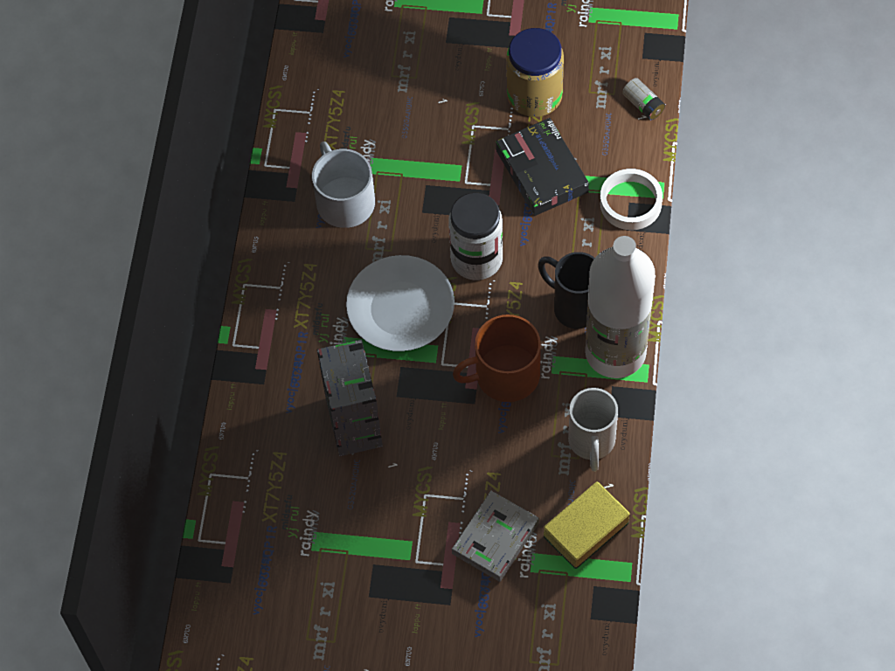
Input: Is the mug near <569, 287> out past 5 metres from the camera? Yes or no?
Output: no
Input: I'm trying to figure out if the point at <52, 312> or the point at <572, 488> is closer to the camera. Which?
Output: point at <572, 488>
Input: Depth to the battery near <643, 99>, please. (in meters)
Output: 3.41
Input: Where along the depth axis is the bottle near <619, 309>, counting from the camera, in meters?
Output: 3.04
Input: Let me check the distance from the mug near <569, 287> to the battery near <643, 99>. (in meters)
Output: 0.33
Input: What's the camera's distance to the point at <891, 518>, in meters?
Output: 3.88
Input: Where along the depth axis is the point at <570, 407>, counting from the camera, in meters?
Output: 3.11
